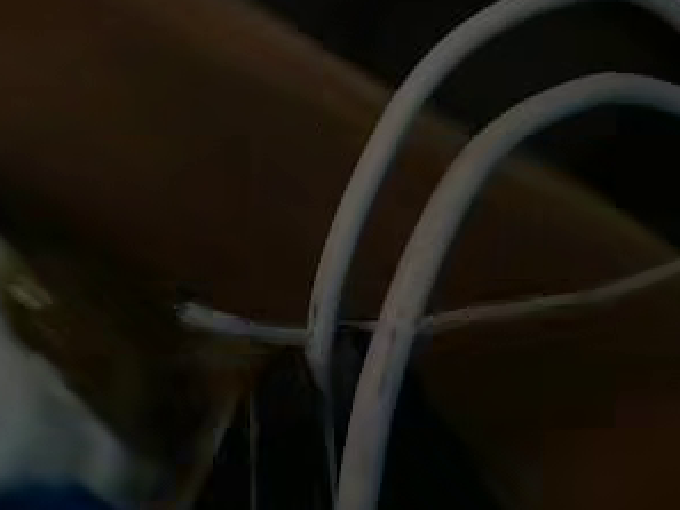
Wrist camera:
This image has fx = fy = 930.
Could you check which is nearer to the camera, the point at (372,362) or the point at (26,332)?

The point at (372,362)

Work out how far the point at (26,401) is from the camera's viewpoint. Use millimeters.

267 millimeters

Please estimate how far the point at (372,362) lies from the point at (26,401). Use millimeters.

210 millimeters

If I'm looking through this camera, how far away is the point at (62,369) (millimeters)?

279 millimeters

